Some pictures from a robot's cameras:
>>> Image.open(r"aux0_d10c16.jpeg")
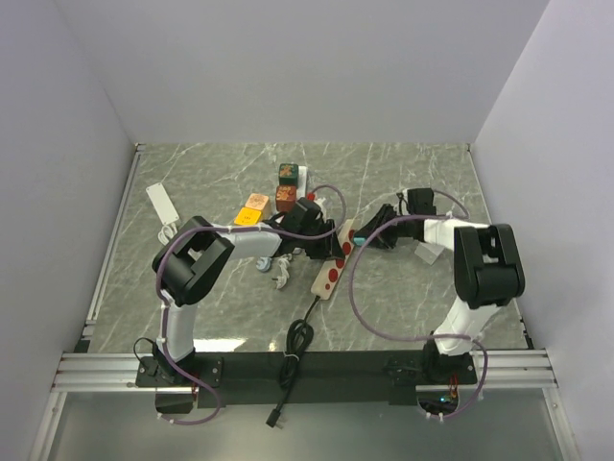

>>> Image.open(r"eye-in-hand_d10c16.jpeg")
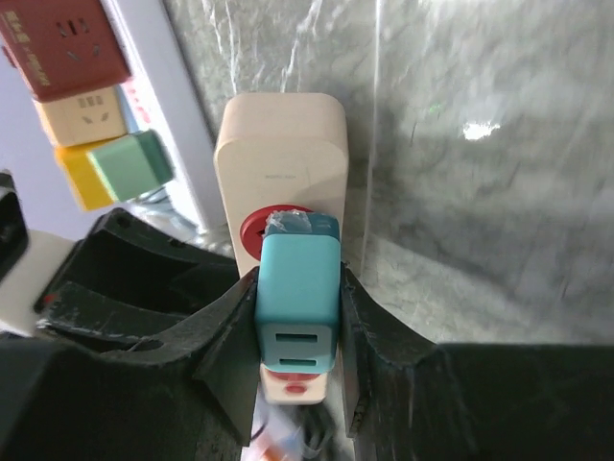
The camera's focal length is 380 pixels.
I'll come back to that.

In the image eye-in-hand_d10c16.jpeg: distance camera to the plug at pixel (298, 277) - 4.7 inches
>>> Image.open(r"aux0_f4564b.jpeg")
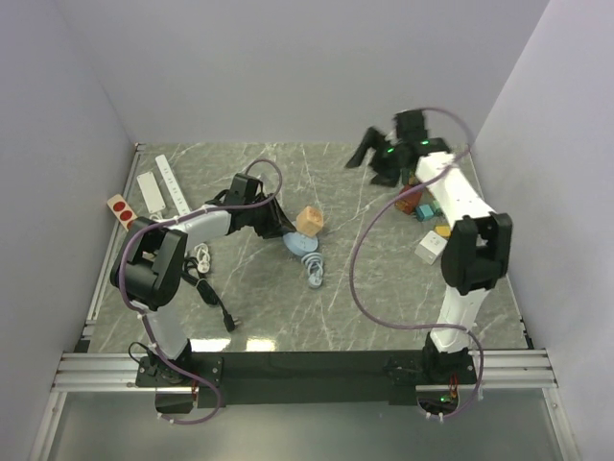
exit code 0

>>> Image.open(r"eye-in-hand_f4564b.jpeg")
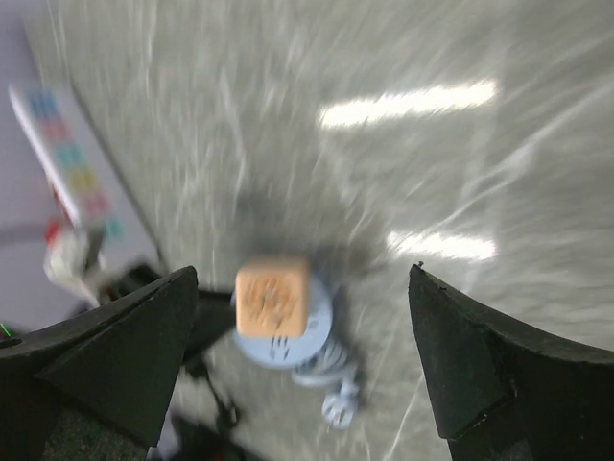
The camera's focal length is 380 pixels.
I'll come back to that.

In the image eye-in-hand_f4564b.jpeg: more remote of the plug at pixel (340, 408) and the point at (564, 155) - the plug at pixel (340, 408)
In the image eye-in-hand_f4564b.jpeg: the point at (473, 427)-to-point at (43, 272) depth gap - 24.2 inches
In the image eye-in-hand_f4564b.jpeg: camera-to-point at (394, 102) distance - 11.3 inches
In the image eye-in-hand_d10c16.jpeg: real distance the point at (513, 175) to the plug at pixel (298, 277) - 2.7 inches
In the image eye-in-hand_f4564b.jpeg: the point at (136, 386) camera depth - 3.9 inches
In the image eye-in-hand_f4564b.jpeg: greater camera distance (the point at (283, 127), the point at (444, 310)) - the point at (283, 127)
